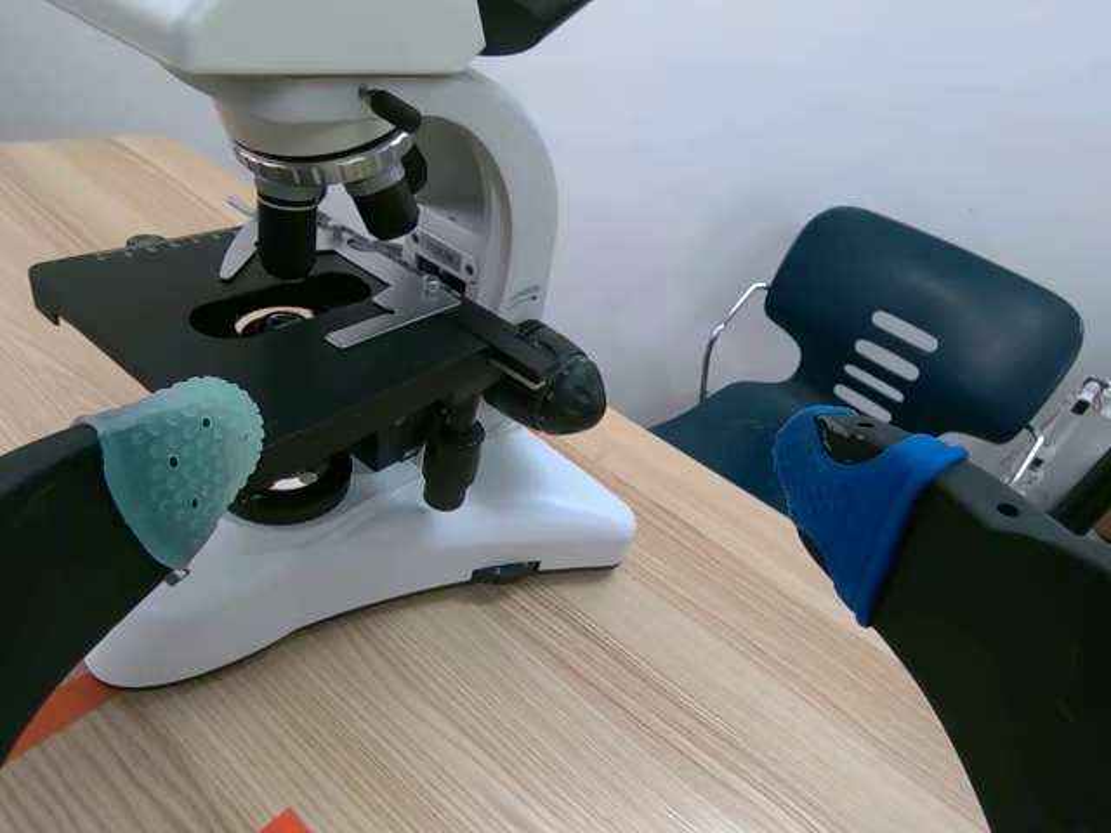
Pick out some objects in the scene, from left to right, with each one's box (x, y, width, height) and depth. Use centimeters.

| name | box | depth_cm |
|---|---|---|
| orange tape | [5, 672, 111, 92] | 30.7 |
| white microscope | [31, 0, 604, 687] | 29.5 |
| dark blue chair | [653, 208, 430, 304] | 109.0 |

